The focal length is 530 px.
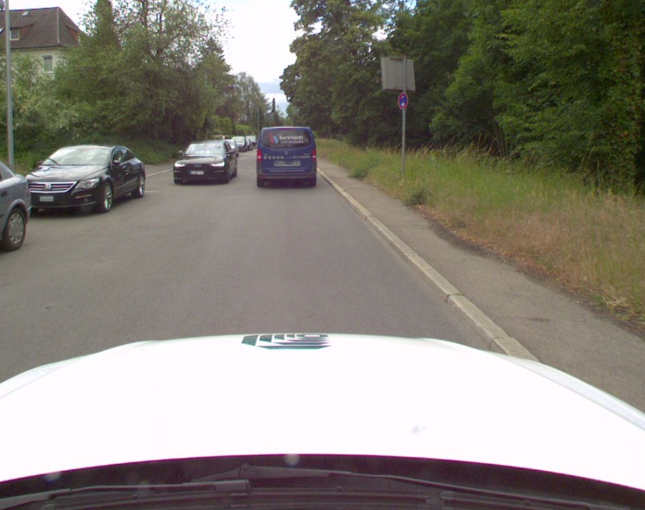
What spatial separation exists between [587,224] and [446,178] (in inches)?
204

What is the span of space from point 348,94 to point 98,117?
18.6 m

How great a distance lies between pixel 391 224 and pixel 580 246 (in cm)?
366

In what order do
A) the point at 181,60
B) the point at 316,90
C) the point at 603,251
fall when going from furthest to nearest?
the point at 316,90 > the point at 181,60 > the point at 603,251

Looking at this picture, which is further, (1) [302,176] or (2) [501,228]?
(1) [302,176]

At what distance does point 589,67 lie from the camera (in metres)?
8.45

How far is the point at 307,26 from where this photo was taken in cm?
3605

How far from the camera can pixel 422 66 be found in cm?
3491

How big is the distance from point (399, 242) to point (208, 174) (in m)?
11.0

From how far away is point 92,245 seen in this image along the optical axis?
24.5ft

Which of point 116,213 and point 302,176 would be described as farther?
point 302,176

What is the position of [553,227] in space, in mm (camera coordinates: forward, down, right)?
(6436, -341, 2644)

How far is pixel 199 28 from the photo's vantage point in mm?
31604

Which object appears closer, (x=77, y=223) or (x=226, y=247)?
(x=226, y=247)

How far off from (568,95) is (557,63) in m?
0.63

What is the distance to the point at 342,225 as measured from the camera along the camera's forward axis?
9.23 m

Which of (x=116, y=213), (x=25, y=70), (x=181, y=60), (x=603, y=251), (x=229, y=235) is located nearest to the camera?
(x=603, y=251)

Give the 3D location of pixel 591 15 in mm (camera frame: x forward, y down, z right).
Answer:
(7896, -3606, 4135)

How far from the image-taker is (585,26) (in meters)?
8.68

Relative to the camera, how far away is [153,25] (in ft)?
89.1

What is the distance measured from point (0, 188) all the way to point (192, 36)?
87.3 feet

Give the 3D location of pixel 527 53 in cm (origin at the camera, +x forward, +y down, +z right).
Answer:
(900, -344, 356)

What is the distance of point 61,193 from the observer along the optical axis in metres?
9.88
